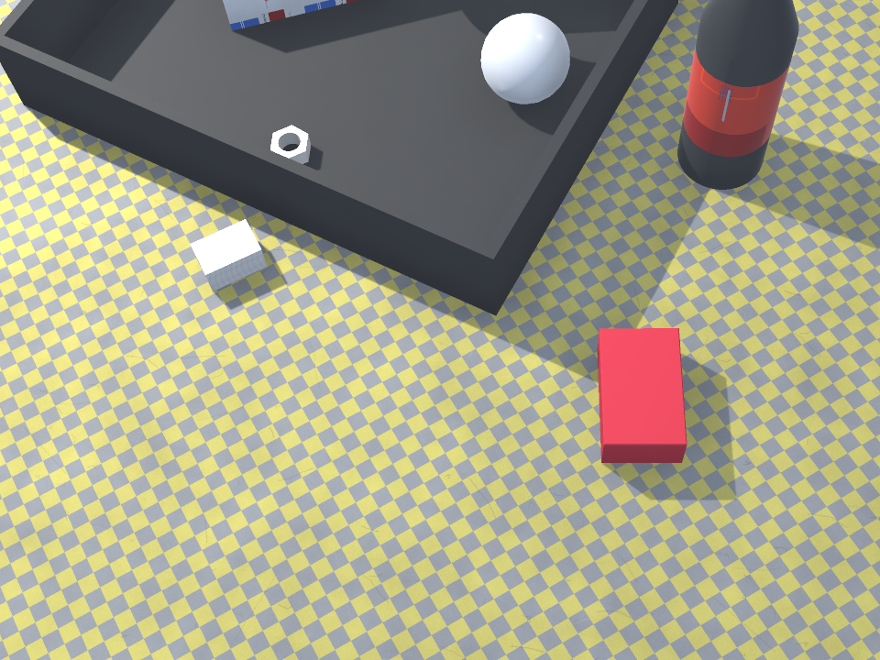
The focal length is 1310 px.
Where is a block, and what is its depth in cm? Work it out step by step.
Location: (641, 396)
Edge pixels: (639, 328), (644, 462)
Span in pixels = sqrt((644 - 639)**2 + (462 - 328)**2) = 134 px
Real span ~ 8.5 cm
Distance = focal length * real span / span in pixels = 1310 * 8.5 / 134 = 83.1 cm
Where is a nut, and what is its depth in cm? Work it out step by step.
Location: (291, 137)
Edge pixels: (273, 134), (309, 149)
Span in pixels = sqrt((309 - 273)**2 + (149 - 134)**2) = 39 px
Real span ~ 2.9 cm
Distance = focal length * real span / span in pixels = 1310 * 2.9 / 39 = 97.4 cm
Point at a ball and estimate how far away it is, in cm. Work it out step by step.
Location: (525, 58)
Edge pixels: (493, 90), (557, 26)
Span in pixels = sqrt((557 - 493)**2 + (90 - 26)**2) = 91 px
Real span ~ 6.2 cm
Distance = focal length * real span / span in pixels = 1310 * 6.2 / 91 = 89.3 cm
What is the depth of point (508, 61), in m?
0.906
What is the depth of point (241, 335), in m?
0.883
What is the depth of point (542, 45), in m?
0.903
